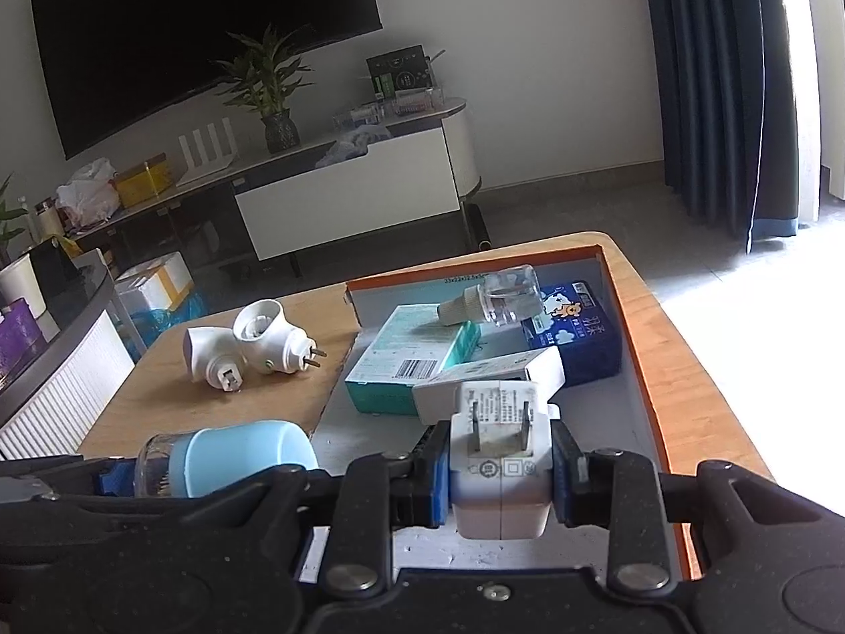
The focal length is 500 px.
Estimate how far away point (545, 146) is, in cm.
160.1
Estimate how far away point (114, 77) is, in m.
1.196
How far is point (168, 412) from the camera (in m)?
0.381
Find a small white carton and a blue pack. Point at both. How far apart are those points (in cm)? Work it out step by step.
Small white carton: pixel (543, 368), depth ≈ 27.3 cm
Blue pack: pixel (573, 322), depth ≈ 32.6 cm
Difference in the image plane ≈ 3.4 cm
Depth difference = 32.6 − 27.3 = 5.3 cm
Distance = √(difference in the image plane² + depth difference²) = √(3.4² + 5.3²) = 6.3 cm
